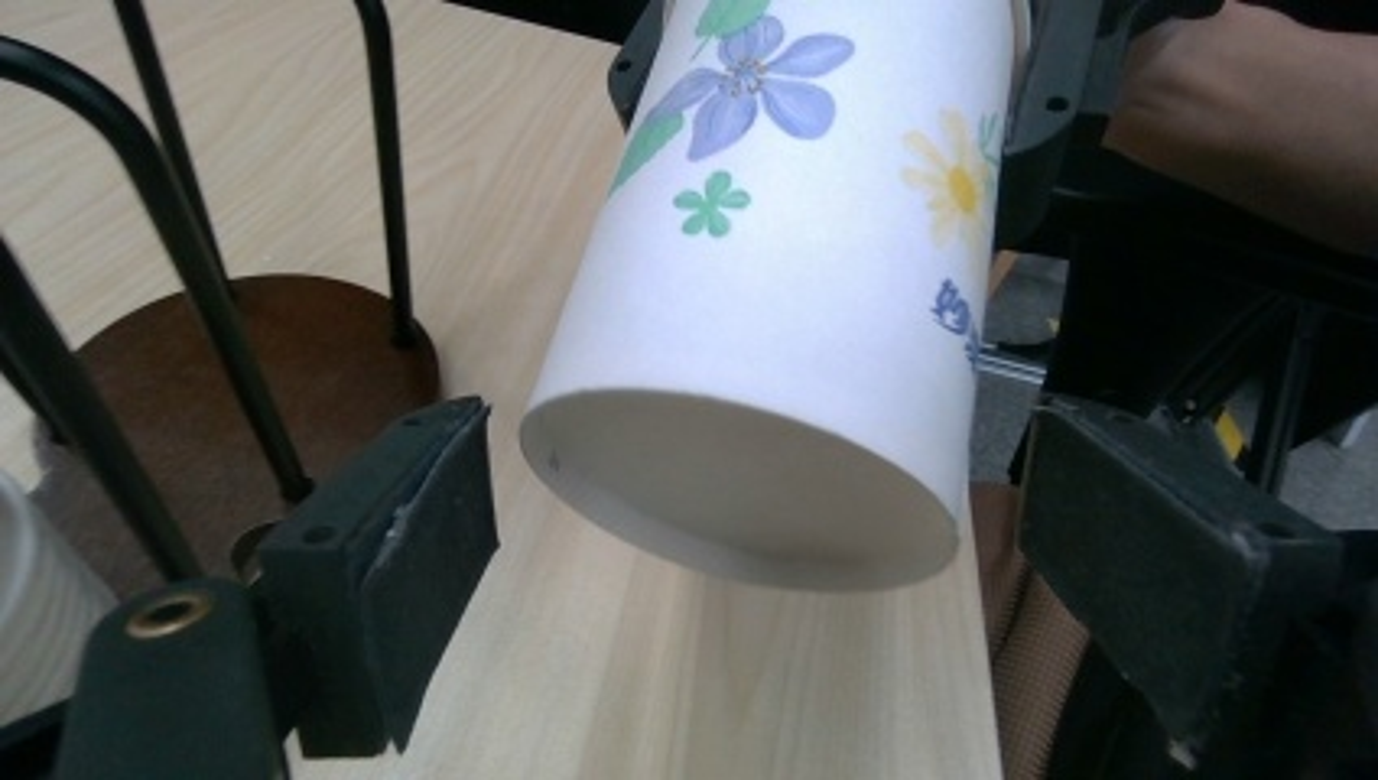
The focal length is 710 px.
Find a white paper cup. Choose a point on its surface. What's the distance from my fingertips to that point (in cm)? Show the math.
Where the fingertips would meet: pixel (749, 437), depth ≈ 11.4 cm
White paper cup: pixel (749, 420), depth ≈ 7.5 cm
Forward = object depth - fingertip depth = 7.5 - 11.4 = -3.9 cm
Right of the fingertips ≈ -0.3 cm
Down from the fingertips ≈ -0.4 cm
Total distance = √(forward² + right² + down²) = √((-3.9)² + (-0.3)² + (-0.4)²) = 3.9 cm
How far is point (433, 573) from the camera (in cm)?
8.0
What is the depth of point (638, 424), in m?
0.082
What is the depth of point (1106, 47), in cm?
12.3
